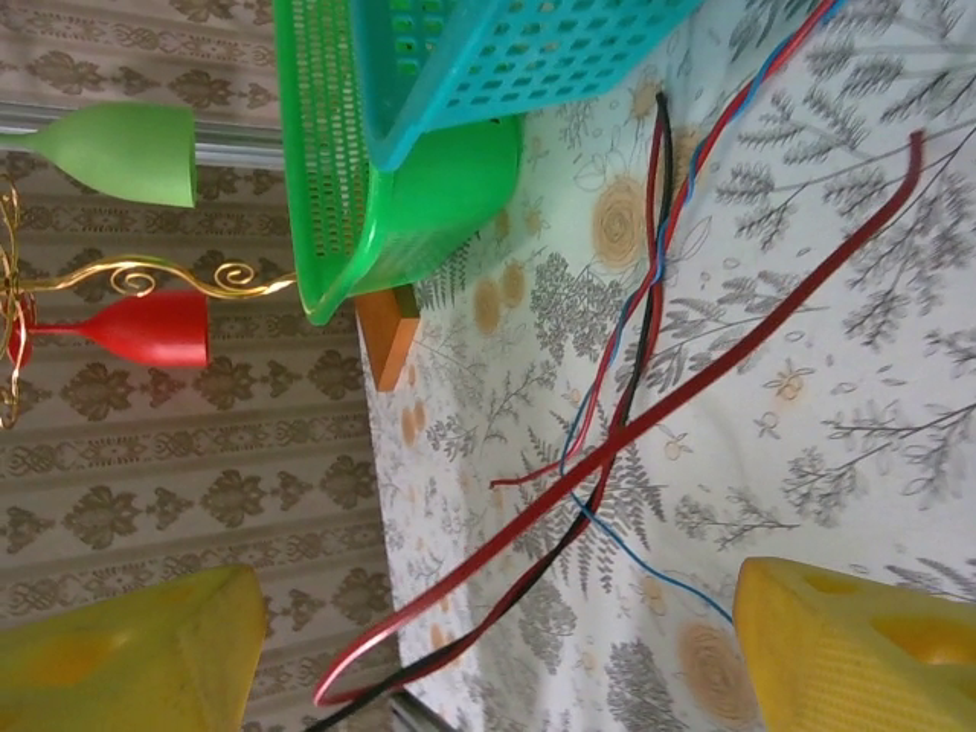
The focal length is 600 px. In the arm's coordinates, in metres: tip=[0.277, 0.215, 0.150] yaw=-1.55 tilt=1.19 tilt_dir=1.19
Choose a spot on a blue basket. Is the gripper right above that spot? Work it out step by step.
Blue basket: pixel (443, 64)
Spot straight below the gripper: right of the image
Error right in the image ~ -0.088 m
Error up in the image ~ 0.119 m
Image right, in the arm's axes = (cos(yaw), sin(yaw)) = (cos(-1.55), sin(-1.55)) = (0.021, -1.000)
Image up, in the arm's axes = (-sin(yaw), cos(yaw)) = (1.000, 0.021)
Move = error right * image right + error up * image up = -0.088 * (0.021, -1.000) + 0.119 * (1.000, 0.021) = (0.117, 0.090) m
Goal = tip + move = (0.277, 0.215) + (0.117, 0.090) = (0.394, 0.305) m
Distance to move = sqrt(0.117**2 + 0.090**2) = 0.148 m
Lined up (within 0.02 m)? 0.148 >= 0.02, so no
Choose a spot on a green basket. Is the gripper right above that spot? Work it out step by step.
Green basket: pixel (371, 229)
Spot straight below the gripper: right of the image
Error right in the image ~ -0.213 m
Error up in the image ~ 0.090 m
Image right, in the arm's axes = (cos(yaw), sin(yaw)) = (cos(-1.55), sin(-1.55)) = (0.021, -1.000)
Image up, in the arm's axes = (-sin(yaw), cos(yaw)) = (1.000, 0.021)
Move = error right * image right + error up * image up = -0.213 * (0.021, -1.000) + 0.090 * (1.000, 0.021) = (0.086, 0.215) m
Goal = tip + move = (0.277, 0.215) + (0.086, 0.215) = (0.363, 0.430) m
Distance to move = sqrt(0.086**2 + 0.215**2) = 0.232 m
Lined up (within 0.02 m)? 0.232 >= 0.02, so no
